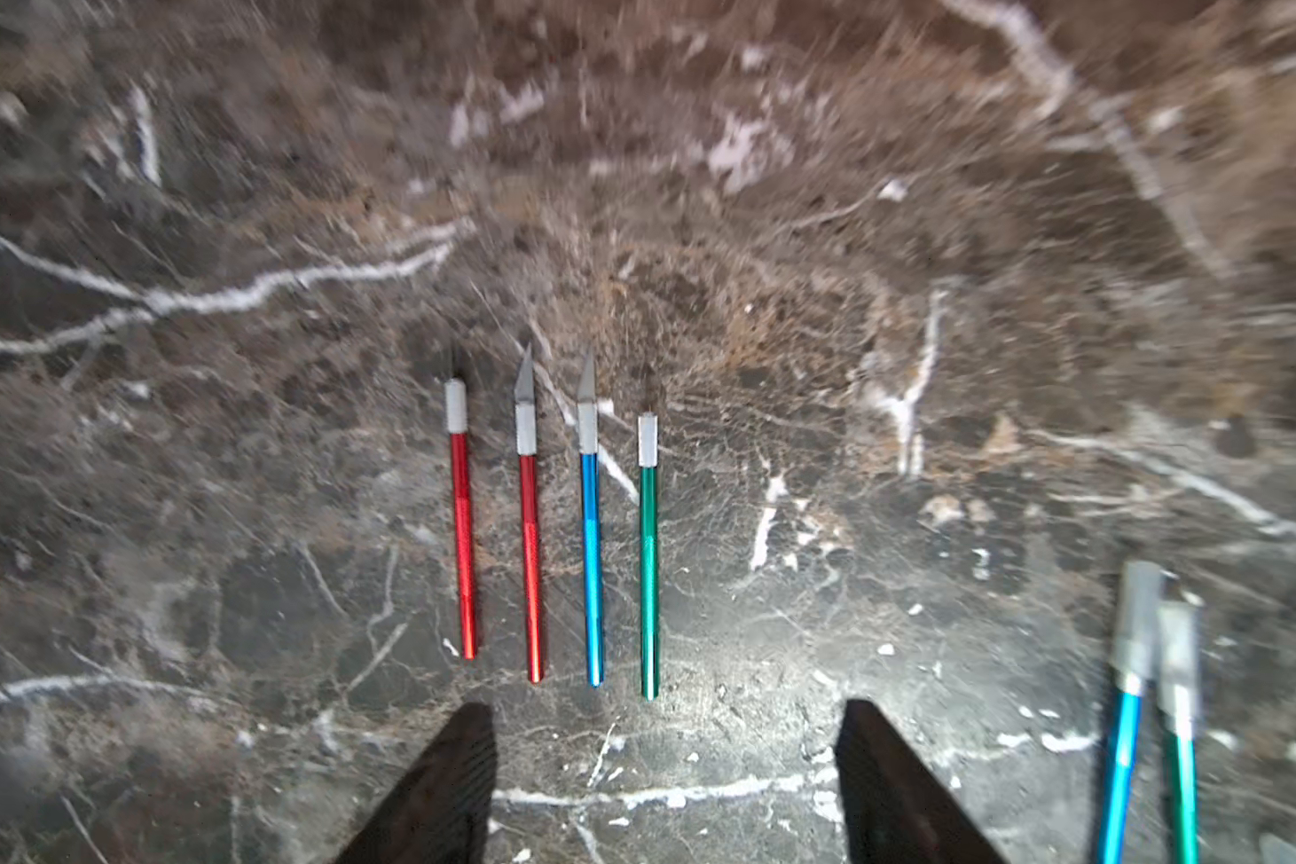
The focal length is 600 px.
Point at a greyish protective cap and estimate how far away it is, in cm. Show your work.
Pixel: (1141, 578)
Opposite edges: (1131, 691), (1142, 560)
Span in the image = √((1142 - 1131)² + (691 - 560)²) = 131 px
Physical span ≈ 4.8 cm
Distance = focal length × physical span / span in the image = 600 × 4.8 / 131 = 22.0 cm
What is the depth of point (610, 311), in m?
0.26
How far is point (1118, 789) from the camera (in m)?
0.24
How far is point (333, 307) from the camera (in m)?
0.27
